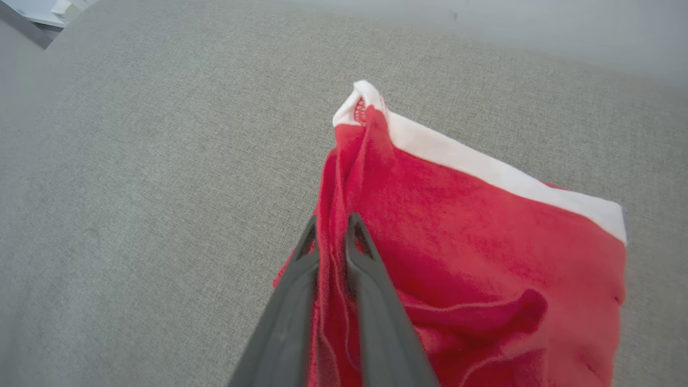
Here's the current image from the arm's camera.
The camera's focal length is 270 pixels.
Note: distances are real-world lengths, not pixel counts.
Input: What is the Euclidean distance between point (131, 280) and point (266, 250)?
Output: 11 cm
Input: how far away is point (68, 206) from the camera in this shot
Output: 22 cm
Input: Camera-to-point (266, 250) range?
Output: 17 cm
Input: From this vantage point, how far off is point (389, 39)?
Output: 23 cm
